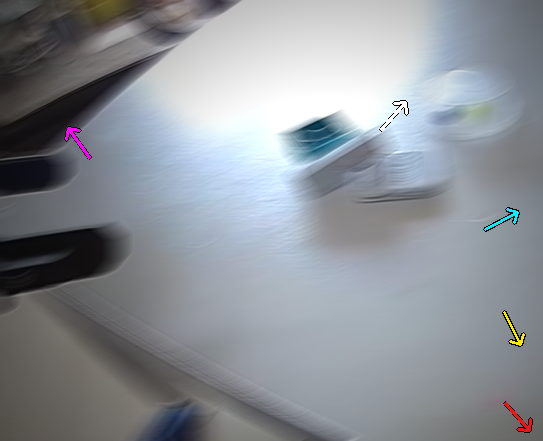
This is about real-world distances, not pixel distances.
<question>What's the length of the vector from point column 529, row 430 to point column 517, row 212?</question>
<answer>12.9 cm.</answer>
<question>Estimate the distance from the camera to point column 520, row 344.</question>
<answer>20.3 cm.</answer>
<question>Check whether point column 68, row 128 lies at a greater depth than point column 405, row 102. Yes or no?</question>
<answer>Yes.</answer>
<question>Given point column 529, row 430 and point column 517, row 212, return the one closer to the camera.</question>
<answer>Point column 529, row 430.</answer>
